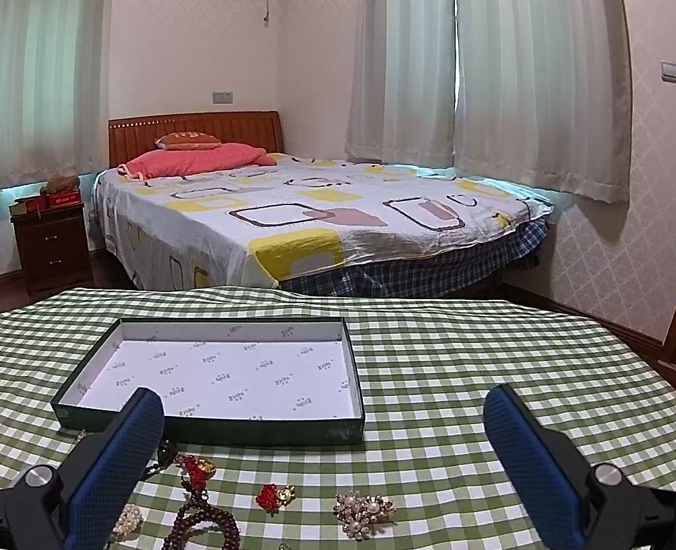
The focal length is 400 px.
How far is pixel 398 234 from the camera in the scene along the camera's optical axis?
0.989 metres

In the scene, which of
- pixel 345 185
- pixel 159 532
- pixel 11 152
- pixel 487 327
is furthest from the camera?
pixel 11 152

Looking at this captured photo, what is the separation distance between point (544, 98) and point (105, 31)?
98.48 inches

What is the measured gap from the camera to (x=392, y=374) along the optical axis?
47.5cm

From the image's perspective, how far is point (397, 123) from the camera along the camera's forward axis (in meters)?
2.043

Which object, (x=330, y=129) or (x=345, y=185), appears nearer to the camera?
(x=345, y=185)

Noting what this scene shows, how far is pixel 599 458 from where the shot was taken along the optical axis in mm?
312

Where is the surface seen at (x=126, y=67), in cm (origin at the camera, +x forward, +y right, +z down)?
(213.1, -141.1, -142.2)

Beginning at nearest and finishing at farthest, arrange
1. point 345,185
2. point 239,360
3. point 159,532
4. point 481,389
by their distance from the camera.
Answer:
point 159,532
point 481,389
point 239,360
point 345,185

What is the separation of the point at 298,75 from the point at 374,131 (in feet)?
3.250

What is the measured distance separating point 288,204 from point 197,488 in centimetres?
92.4

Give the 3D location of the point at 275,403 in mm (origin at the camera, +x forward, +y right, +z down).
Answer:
(414, -68, 140)

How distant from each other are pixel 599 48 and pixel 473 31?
2.092 ft

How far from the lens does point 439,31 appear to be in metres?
1.692

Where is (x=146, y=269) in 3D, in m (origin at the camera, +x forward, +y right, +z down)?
(1.329, -0.698, -0.024)

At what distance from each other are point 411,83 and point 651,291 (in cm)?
157.2

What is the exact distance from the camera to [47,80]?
1727 mm

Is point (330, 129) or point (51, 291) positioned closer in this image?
point (51, 291)

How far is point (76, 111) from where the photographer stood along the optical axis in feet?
6.311

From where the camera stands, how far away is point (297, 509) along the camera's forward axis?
11.14 inches

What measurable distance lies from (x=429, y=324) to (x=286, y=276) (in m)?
0.323

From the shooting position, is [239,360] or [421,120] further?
[421,120]

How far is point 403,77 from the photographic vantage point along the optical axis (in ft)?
6.375
